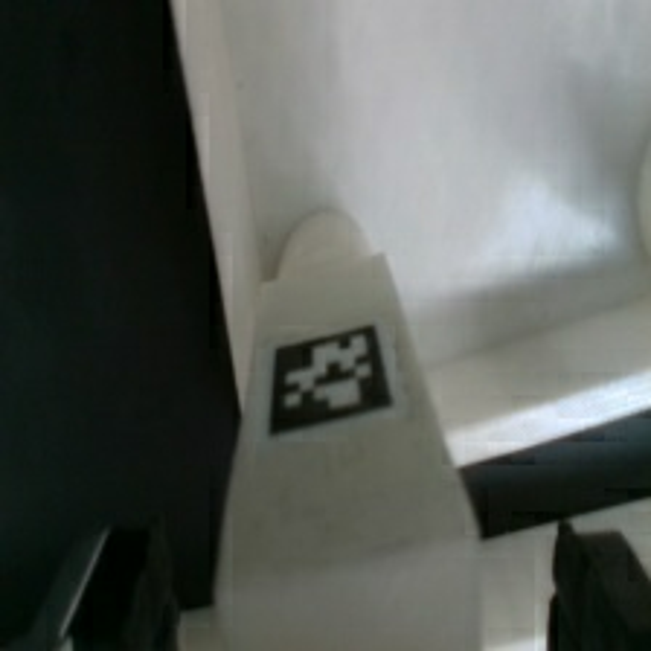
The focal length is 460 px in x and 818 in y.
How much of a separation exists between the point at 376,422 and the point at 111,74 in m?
0.10

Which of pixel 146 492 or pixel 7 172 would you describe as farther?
pixel 146 492

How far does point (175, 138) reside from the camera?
134 mm

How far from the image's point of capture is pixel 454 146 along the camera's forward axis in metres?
0.14

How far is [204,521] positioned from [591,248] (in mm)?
137

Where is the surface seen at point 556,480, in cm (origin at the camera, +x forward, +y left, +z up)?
(16.2, -8.0, -3.2)

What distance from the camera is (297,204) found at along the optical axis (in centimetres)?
13.8

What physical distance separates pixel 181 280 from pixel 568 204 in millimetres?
120

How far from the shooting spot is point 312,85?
13.1cm

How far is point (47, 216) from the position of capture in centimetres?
13.7

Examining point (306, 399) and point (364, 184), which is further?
point (364, 184)

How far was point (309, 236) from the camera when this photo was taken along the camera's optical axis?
0.14 metres

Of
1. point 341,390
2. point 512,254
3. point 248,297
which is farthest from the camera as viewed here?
point 512,254

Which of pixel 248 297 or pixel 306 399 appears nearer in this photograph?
pixel 306 399

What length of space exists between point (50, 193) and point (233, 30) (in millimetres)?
61

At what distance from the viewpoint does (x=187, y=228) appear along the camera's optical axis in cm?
13.9

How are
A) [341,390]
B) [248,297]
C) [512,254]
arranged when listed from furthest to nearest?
[512,254], [248,297], [341,390]

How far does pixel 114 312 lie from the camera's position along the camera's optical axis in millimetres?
144

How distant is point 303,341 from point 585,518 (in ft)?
0.41

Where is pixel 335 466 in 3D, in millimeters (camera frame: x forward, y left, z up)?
(65, -1, -12)

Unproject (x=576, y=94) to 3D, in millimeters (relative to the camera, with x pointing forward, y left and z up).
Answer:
(136, -73, 37)

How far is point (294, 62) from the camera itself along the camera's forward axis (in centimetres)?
13.0
